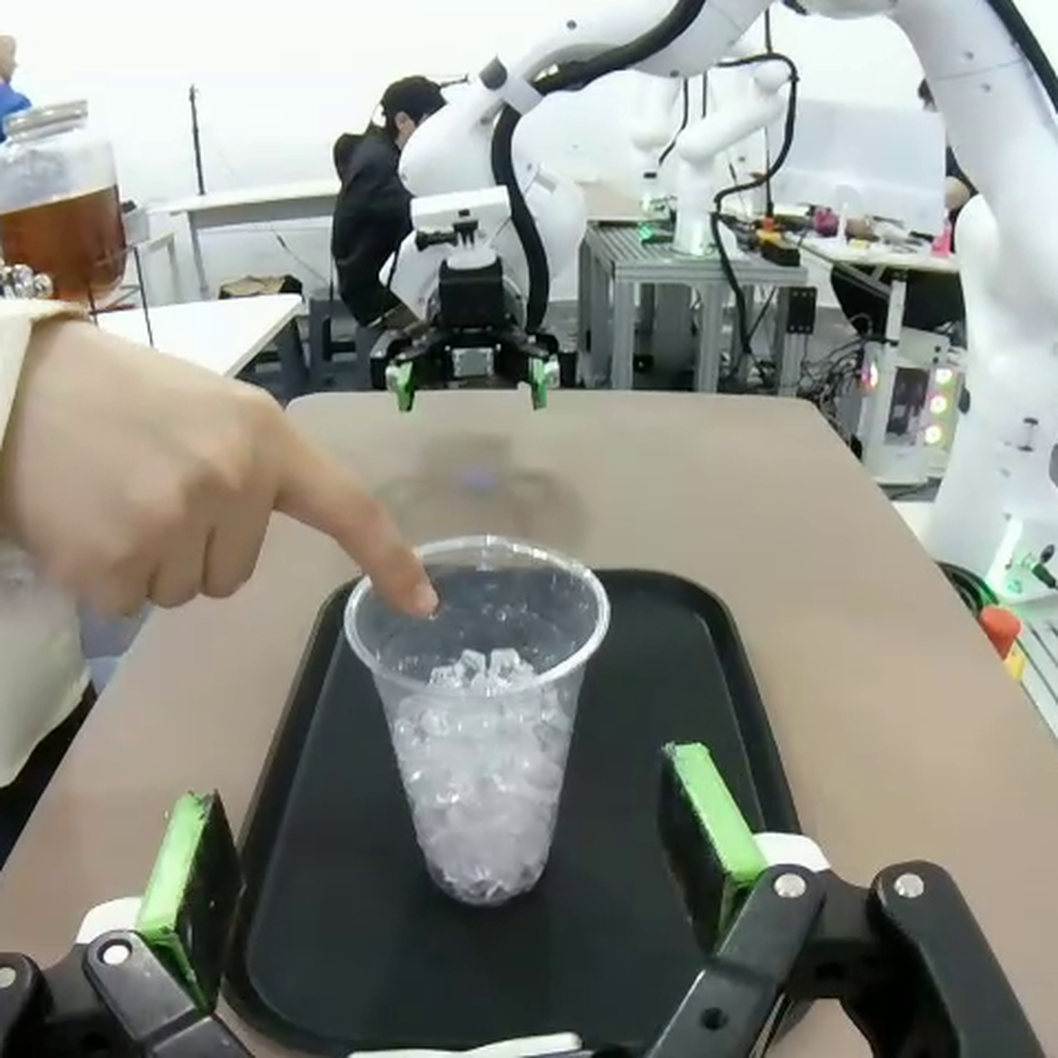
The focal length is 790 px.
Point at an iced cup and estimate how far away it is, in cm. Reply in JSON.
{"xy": [490, 776], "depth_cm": 27.9}
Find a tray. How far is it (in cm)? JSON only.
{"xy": [351, 957], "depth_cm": 31.7}
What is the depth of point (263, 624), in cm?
52.5
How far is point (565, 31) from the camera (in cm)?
56.3
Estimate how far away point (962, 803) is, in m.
0.363
